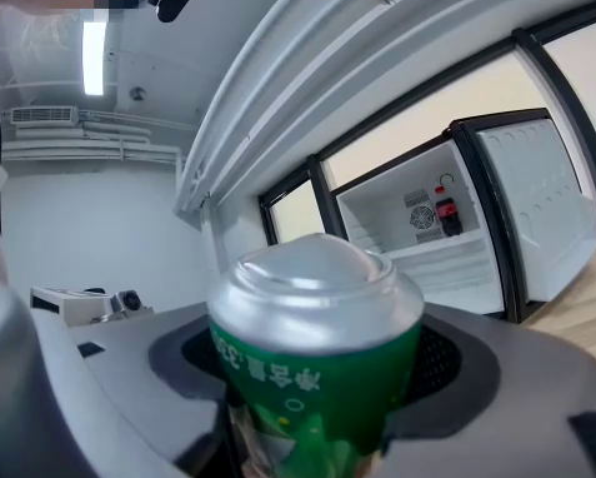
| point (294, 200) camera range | 1.811 m. |
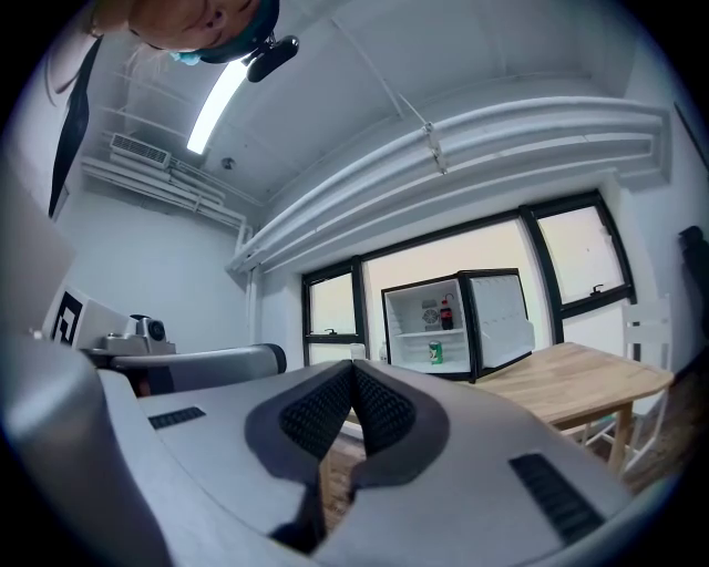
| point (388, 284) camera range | 1.696 m. |
